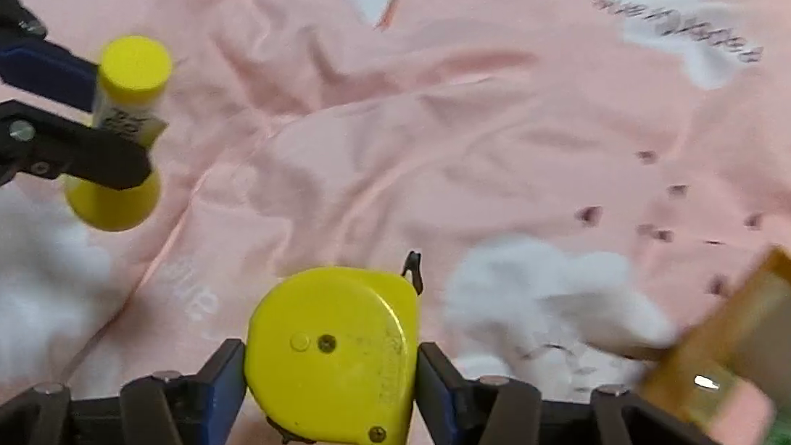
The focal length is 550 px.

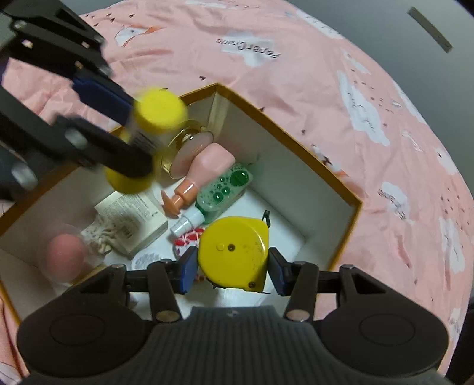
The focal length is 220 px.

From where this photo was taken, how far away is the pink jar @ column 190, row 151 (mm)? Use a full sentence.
The pink jar @ column 190, row 151 has a depth from the camera of 253mm.
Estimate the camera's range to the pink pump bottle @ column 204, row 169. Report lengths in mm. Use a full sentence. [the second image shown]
Looking through the camera, the pink pump bottle @ column 204, row 169 is about 262mm away.
